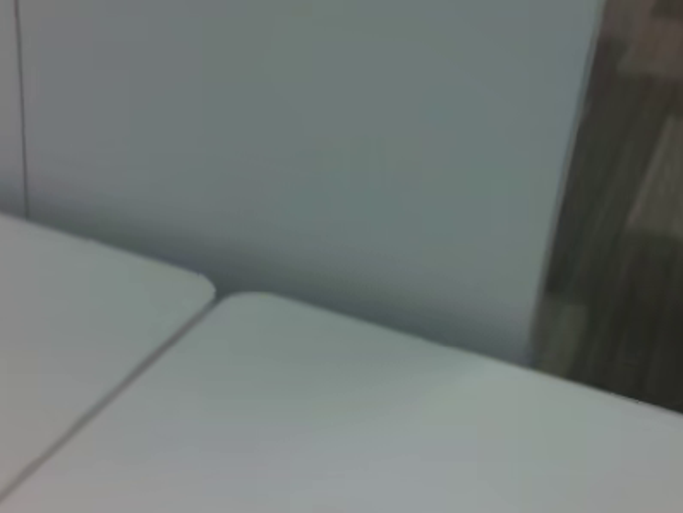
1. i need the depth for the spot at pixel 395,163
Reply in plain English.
Roughly 67.3 cm from the viewpoint.
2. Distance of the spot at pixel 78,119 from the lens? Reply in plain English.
I'd say 74.5 cm.
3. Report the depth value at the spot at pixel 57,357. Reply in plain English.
The depth is 62.3 cm.
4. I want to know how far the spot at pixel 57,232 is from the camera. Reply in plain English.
The depth is 75.7 cm.
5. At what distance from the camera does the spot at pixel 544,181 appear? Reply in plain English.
I'd estimate 64.3 cm.
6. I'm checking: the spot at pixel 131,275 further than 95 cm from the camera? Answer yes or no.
No.
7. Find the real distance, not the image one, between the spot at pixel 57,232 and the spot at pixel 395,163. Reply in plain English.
About 26.0 cm.
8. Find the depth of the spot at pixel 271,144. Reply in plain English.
About 69.8 cm from the camera.
